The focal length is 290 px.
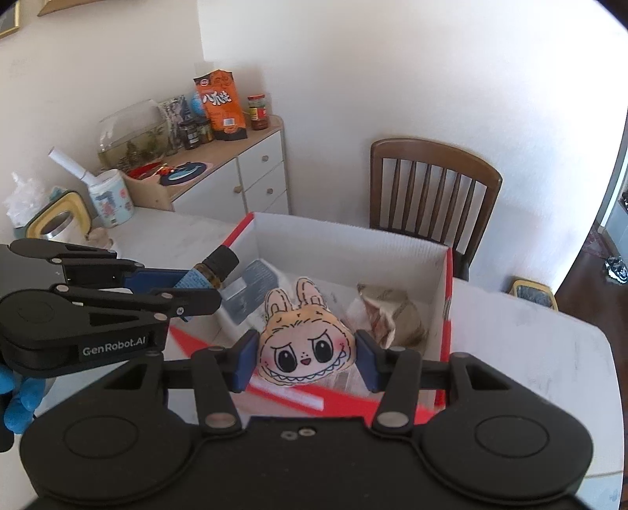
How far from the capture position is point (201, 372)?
7.4 cm

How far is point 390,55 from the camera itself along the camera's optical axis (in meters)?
0.71

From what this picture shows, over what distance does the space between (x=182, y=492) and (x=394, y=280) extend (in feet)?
1.25

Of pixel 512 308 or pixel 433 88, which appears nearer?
pixel 512 308

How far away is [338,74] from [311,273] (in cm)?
76.7

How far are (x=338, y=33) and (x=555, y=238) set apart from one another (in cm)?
108.2

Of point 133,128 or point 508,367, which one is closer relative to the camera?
point 508,367

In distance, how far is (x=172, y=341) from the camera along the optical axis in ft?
1.23

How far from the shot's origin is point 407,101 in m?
0.80

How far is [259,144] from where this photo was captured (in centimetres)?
92.1

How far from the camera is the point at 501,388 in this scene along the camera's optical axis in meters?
0.06

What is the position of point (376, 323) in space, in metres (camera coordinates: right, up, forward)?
(0.081, -0.066, 0.332)

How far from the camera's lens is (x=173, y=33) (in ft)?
2.41

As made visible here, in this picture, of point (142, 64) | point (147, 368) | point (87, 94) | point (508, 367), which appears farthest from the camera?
point (142, 64)

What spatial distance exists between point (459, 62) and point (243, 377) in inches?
38.49

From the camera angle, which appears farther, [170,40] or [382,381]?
[170,40]

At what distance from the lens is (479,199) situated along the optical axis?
0.82 metres

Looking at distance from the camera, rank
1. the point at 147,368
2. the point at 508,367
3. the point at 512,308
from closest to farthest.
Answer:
1. the point at 147,368
2. the point at 508,367
3. the point at 512,308

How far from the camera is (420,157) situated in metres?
0.86

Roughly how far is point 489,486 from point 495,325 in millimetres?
409

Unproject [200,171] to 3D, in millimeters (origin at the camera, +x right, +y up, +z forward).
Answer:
(-291, 262, 732)

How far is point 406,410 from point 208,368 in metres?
0.05

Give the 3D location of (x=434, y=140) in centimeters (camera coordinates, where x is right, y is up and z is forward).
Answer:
(42.4, 42.4, 84.3)
